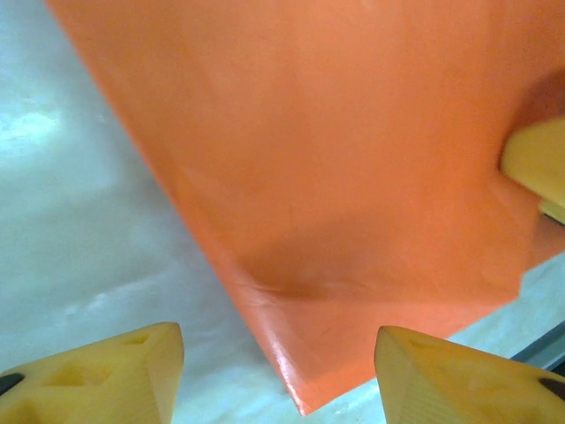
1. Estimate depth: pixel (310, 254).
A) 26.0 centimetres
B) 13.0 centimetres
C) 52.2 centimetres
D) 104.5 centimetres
B
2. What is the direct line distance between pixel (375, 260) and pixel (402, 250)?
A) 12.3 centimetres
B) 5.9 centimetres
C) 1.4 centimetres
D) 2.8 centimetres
C
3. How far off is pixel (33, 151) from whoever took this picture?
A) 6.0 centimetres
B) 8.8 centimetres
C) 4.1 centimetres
B
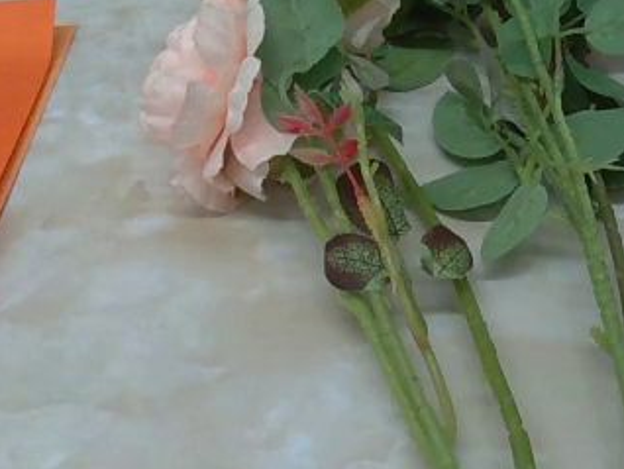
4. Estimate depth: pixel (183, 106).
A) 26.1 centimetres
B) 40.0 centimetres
A
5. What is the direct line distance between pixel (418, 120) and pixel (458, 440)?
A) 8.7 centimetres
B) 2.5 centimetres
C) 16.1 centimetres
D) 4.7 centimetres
C
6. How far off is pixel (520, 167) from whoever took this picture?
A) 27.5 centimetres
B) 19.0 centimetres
A
